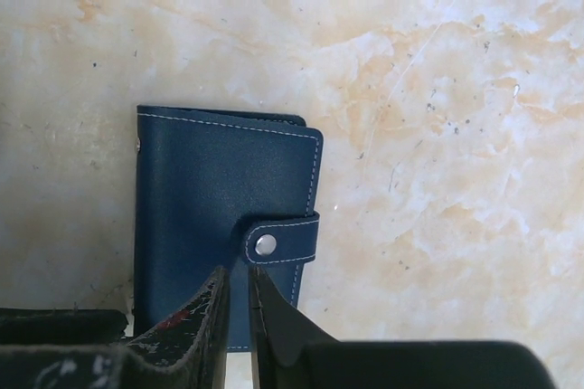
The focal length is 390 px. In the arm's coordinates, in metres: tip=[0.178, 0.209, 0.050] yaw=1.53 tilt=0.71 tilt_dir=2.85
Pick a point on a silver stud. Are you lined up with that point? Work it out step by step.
Silver stud: at (268, 241)
Where the gripper would land if lowered vertically: (229, 256)
Error right in the image ≈ 0.016 m
Error up in the image ≈ 0.007 m
Image right, in the arm's axes = (cos(yaw), sin(yaw)) = (cos(1.53), sin(1.53)) = (0.041, 0.999)
Image up, in the arm's axes = (-sin(yaw), cos(yaw)) = (-0.999, 0.041)
Move = error right × image right + error up × image up = 0.016 × (0.041, 0.999) + 0.007 × (-0.999, 0.041) = (-0.006, 0.016) m
Target = tip + move = (0.178, 0.209) + (-0.006, 0.016) = (0.172, 0.225) m
Length of the move = √((-0.006)² + 0.016²) = 0.017 m
Lined up (within 0.02 m)? 0.017 < 0.02, so yes
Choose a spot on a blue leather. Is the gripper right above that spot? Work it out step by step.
Blue leather: at (294, 231)
Where the gripper would land if lowered vertically: (229, 256)
Error right in the image ≈ 0.029 m
Error up in the image ≈ 0.011 m
Image right, in the arm's axes = (cos(yaw), sin(yaw)) = (cos(1.53), sin(1.53)) = (0.041, 0.999)
Image up, in the arm's axes = (-sin(yaw), cos(yaw)) = (-0.999, 0.041)
Move = error right × image right + error up × image up = 0.029 × (0.041, 0.999) + 0.011 × (-0.999, 0.041) = (-0.010, 0.029) m
Target = tip + move = (0.178, 0.209) + (-0.010, 0.029) = (0.168, 0.238) m
Length of the move = √((-0.010)² + 0.029²) = 0.031 m
Lined up (within 0.02 m)? 0.031 ≥ 0.02, so no
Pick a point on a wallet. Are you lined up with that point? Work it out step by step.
Wallet: at (227, 163)
Where the gripper would land if lowered vertically: (229, 256)
Error right in the image ≈ -0.001 m
Error up in the image ≈ 0.040 m
Image right, in the arm's axes = (cos(yaw), sin(yaw)) = (cos(1.53), sin(1.53)) = (0.041, 0.999)
Image up, in the arm's axes = (-sin(yaw), cos(yaw)) = (-0.999, 0.041)
Move = error right × image right + error up × image up = -0.001 × (0.041, 0.999) + 0.040 × (-0.999, 0.041) = (-0.040, 0.001) m
Target = tip + move = (0.178, 0.209) + (-0.040, 0.001) = (0.138, 0.210) m
Length of the move = √((-0.040)² + 0.001²) = 0.040 m
Lined up (within 0.02 m)? 0.040 ≥ 0.02, so no
